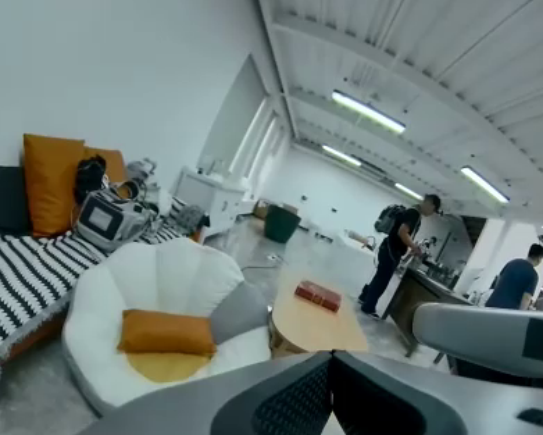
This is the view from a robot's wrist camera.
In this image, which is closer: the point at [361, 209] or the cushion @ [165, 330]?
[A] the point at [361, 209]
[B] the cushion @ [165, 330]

B

